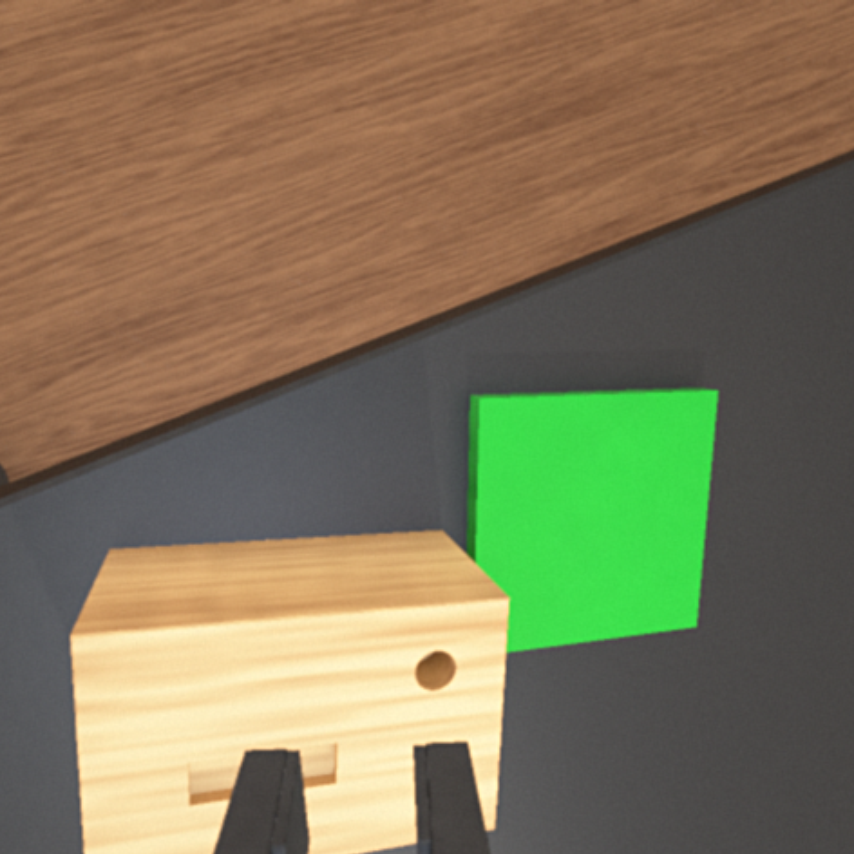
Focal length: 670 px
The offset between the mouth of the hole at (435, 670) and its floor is 15 mm.
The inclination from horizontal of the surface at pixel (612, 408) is 0 deg.
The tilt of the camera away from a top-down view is 20 deg.
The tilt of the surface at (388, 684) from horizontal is 0 deg.
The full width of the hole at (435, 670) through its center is 10 mm.
